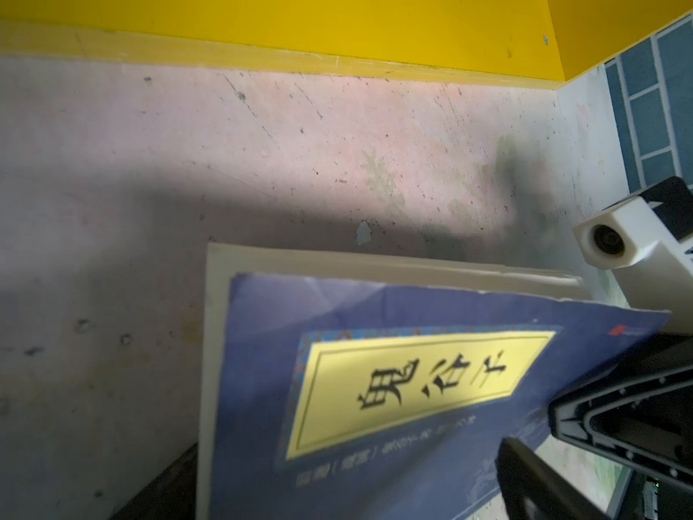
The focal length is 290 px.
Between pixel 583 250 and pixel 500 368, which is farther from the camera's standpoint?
pixel 583 250

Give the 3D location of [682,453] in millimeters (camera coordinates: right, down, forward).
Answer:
(143, 76, 114)

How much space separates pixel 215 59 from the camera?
0.115 m

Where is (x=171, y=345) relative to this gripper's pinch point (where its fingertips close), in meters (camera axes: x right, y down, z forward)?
(-0.057, -0.033, 0.003)

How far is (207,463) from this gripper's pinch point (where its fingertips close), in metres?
0.047

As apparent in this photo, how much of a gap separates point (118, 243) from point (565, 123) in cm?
41.3

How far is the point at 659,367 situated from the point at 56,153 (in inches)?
9.15

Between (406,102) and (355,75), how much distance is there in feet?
0.123

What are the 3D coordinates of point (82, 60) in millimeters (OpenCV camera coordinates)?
(-80, -56, 96)

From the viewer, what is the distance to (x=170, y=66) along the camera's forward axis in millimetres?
110

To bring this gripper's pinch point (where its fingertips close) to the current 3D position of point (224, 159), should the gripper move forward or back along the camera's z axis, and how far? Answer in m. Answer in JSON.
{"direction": "forward", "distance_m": 0.025}

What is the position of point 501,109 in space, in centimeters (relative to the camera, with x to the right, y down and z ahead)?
(12.8, -11.4, 24.7)

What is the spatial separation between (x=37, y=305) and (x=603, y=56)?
0.425 meters

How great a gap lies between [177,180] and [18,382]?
67mm

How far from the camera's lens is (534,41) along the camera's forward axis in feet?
0.896

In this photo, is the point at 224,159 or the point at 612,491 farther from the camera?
the point at 612,491

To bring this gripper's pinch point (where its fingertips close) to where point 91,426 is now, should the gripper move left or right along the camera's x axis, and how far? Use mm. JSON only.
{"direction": "left", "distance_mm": 71}

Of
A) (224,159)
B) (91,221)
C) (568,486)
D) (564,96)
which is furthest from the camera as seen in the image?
(564,96)

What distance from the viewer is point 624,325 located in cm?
11.6

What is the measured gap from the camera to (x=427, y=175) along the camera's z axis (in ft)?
0.588

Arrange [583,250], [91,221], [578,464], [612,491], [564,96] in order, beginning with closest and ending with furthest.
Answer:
[91,221] < [583,250] < [578,464] < [612,491] < [564,96]

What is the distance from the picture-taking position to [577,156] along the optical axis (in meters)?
0.338

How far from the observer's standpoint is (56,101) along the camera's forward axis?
0.091 metres

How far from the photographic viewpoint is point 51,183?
0.283 ft

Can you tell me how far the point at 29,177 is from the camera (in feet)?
0.276

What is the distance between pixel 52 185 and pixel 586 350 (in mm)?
191

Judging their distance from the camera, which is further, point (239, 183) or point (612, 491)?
point (612, 491)
